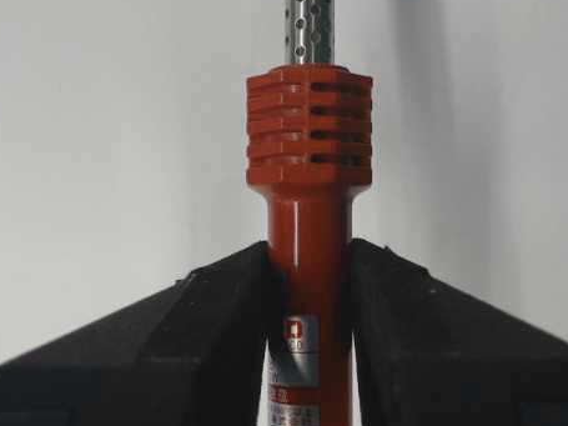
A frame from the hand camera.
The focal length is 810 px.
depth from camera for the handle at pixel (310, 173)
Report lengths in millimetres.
about 148 millimetres

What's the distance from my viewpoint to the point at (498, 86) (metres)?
about 0.207 metres

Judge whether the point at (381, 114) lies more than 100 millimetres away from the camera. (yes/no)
yes

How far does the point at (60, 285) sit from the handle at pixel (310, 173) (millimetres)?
about 96 millimetres

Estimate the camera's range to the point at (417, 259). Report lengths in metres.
about 0.214 metres

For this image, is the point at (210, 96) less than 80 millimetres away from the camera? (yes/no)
no

